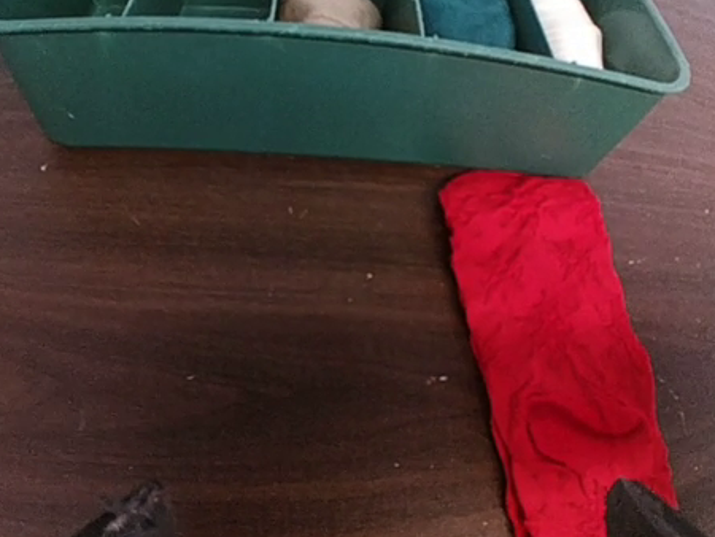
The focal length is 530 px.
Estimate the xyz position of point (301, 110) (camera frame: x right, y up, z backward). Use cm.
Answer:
(-2.3, 6.3, -20.7)

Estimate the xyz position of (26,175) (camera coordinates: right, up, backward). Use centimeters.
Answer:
(-15.8, 4.2, -21.8)

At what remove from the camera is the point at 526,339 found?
0.21m

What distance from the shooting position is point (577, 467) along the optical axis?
18.2cm

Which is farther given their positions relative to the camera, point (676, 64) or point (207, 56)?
point (676, 64)

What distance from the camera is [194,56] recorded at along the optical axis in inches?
6.81

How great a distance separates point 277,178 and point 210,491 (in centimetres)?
13.6

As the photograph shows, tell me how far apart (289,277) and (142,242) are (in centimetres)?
6.5

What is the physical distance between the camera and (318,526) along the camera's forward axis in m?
0.18

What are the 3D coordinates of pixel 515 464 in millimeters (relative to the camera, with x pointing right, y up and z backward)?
(58, -73, -183)

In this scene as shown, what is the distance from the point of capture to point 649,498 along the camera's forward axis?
79 mm

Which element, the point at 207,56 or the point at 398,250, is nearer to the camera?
the point at 207,56

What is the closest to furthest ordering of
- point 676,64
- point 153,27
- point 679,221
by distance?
point 153,27, point 676,64, point 679,221

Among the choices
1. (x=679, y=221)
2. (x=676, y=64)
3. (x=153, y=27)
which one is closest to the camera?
(x=153, y=27)

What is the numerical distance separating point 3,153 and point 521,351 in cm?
25.8

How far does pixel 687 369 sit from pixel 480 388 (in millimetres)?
113

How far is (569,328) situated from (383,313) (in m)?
0.08

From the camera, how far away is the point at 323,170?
0.798 ft

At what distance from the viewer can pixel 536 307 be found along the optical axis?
0.22 metres

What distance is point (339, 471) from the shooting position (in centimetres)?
18.7

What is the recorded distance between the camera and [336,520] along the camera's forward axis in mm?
178

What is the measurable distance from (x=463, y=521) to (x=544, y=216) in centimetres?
13.6
